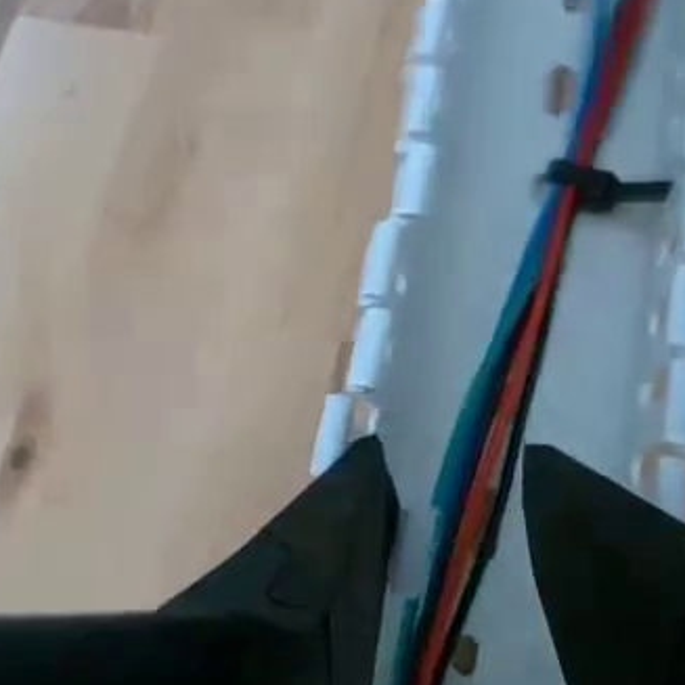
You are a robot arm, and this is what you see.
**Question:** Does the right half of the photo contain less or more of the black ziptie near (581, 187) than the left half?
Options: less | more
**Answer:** more

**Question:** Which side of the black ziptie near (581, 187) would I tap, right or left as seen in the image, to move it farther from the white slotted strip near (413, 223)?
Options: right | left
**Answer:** left

